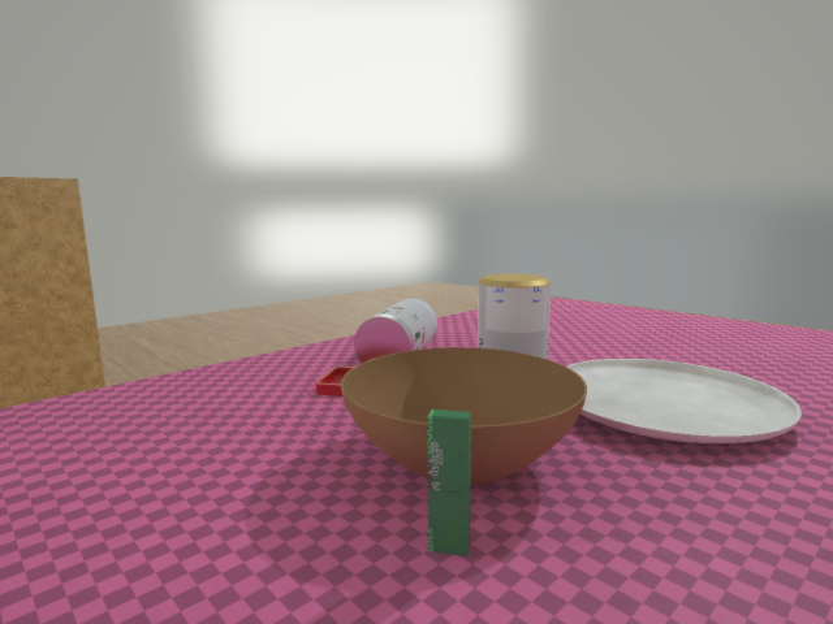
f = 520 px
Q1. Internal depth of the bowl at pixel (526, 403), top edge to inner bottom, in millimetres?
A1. 59

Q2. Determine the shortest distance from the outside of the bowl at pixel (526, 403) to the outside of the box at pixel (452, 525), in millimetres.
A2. 12

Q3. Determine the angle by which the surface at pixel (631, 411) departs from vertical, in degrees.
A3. 90

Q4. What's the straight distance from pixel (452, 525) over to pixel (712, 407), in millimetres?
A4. 318

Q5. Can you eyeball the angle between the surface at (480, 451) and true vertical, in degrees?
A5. 27

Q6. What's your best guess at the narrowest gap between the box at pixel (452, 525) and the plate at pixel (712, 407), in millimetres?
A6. 181

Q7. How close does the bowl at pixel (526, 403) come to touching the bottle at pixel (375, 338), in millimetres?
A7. 120

